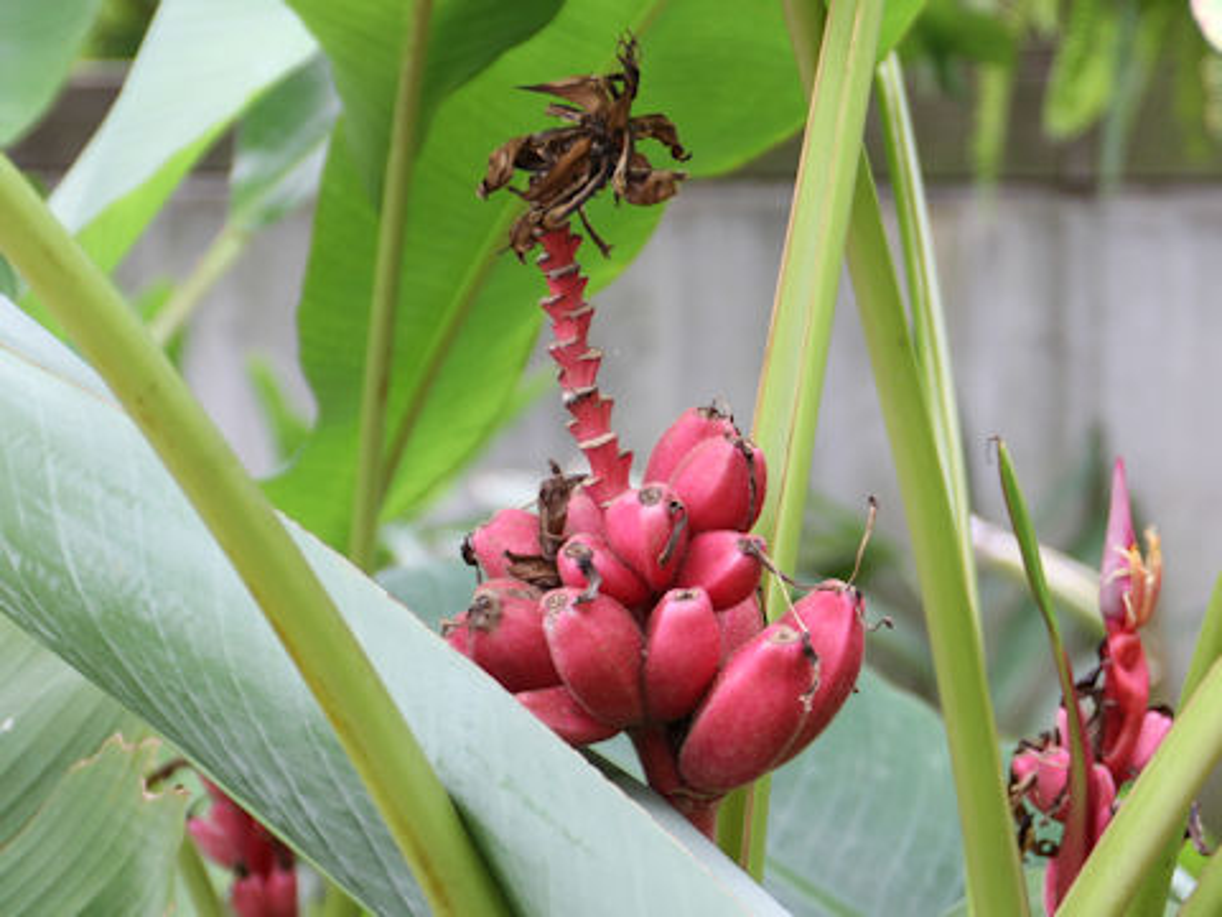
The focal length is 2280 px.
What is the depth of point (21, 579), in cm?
77.9
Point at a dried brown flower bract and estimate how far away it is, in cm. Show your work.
Location: (586, 154)
Edge pixels: (510, 230), (663, 115)
Apparent size = √((663 − 510)² + (230 − 115)²) = 191 px
Actual size ≈ 6.6 cm
Depth = focal length × actual size / apparent size = 2280 × 6.6 / 191 = 78.8 cm
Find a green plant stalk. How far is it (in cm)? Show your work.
Location: (922, 296)
Edge pixels: (887, 57), (978, 602)
Apparent size = √((978 − 887)² + (602 − 57)²) = 553 px
Actual size ≈ 25.0 cm
Depth = focal length × actual size / apparent size = 2280 × 25.0 / 553 = 103.1 cm
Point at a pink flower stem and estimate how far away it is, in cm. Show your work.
Location: (581, 368)
Edge pixels: (553, 230), (609, 500)
Apparent size = √((609 − 553)² + (500 − 230)²) = 276 px
Actual size ≈ 9.6 cm
Depth = focal length × actual size / apparent size = 2280 × 9.6 / 276 = 79.3 cm
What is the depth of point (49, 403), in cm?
76.7
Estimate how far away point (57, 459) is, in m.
0.767
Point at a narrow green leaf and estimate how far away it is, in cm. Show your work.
Location: (1057, 653)
Edge pixels: (1001, 444), (1083, 852)
Apparent size = √((1083 − 1001)² + (852 − 444)²) = 416 px
Actual size ≈ 16.5 cm
Depth = focal length × actual size / apparent size = 2280 × 16.5 / 416 = 90.4 cm
